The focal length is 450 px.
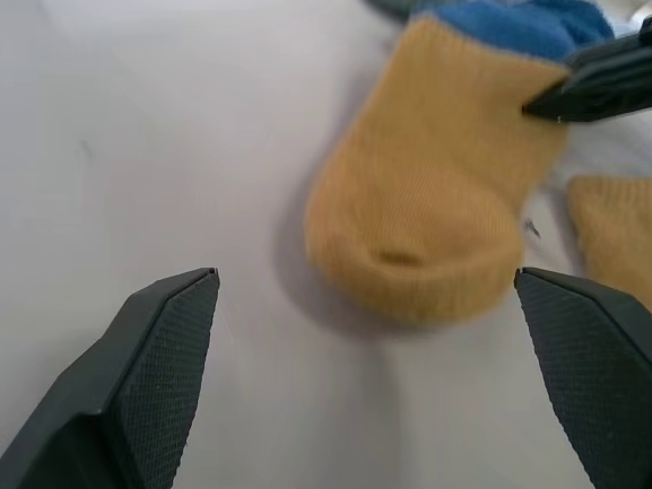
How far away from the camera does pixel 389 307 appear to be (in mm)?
129

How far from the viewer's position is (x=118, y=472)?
0.060 metres

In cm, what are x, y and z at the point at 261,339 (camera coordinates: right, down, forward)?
(-1.7, 2.6, 12.0)

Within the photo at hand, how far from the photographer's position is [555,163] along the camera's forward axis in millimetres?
216

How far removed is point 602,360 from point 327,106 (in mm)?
156

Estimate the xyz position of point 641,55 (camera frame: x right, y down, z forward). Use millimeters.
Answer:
(129, -77, 181)

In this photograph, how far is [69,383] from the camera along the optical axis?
6.0 centimetres

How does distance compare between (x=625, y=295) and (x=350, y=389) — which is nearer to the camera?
(x=625, y=295)

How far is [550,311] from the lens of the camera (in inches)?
3.44

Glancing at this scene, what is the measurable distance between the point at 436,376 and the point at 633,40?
0.562 ft

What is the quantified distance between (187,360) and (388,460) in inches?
2.39

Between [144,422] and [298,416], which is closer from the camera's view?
[144,422]

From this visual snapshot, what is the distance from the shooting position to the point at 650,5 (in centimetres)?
44.0

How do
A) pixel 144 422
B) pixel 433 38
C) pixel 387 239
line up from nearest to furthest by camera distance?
pixel 144 422 → pixel 387 239 → pixel 433 38

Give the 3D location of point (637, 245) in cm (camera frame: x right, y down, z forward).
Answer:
(13.0, 0.0, 18.3)

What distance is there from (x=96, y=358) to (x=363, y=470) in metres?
0.072

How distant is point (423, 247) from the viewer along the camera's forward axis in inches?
5.64

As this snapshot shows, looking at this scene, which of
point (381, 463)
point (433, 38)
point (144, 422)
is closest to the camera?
point (144, 422)

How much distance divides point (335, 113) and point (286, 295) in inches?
3.88

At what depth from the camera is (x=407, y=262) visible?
140mm

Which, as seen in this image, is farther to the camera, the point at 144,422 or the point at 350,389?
the point at 350,389

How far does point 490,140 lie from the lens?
0.188 metres
